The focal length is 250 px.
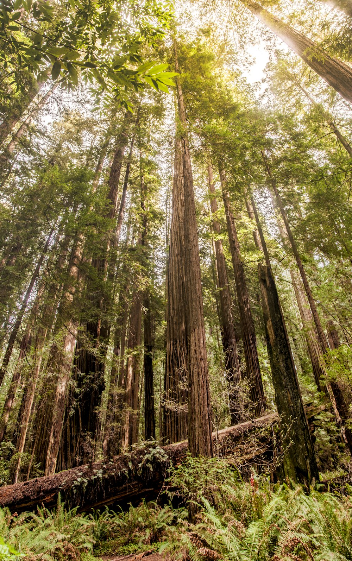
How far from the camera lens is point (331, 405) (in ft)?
24.2

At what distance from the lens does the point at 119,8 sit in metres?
2.07

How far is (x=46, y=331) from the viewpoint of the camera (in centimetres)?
694

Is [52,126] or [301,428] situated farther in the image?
[52,126]

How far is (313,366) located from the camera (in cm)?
930

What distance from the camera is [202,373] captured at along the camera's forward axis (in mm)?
4281

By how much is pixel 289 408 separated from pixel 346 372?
313cm

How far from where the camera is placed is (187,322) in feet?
15.9

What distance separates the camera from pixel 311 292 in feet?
33.3

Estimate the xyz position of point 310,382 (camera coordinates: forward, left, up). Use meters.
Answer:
(11.94, -6.36, -4.83)

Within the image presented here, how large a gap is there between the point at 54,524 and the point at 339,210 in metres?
9.49

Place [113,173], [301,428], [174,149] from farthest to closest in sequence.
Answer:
[113,173], [174,149], [301,428]

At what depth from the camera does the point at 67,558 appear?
2.85 m

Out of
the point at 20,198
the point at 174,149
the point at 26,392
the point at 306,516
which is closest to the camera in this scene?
the point at 306,516

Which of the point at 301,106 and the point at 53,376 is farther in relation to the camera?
the point at 301,106

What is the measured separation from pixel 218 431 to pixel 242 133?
7.20 metres

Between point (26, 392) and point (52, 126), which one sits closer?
point (26, 392)

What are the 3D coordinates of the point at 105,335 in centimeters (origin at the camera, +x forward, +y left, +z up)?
(795, 224, -173)

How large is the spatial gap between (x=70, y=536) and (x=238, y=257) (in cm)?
849

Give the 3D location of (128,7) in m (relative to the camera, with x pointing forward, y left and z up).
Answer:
(2.77, 0.52, 2.99)

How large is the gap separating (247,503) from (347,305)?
38.4 ft

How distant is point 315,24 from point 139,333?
37.5 ft

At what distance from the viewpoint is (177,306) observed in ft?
24.6
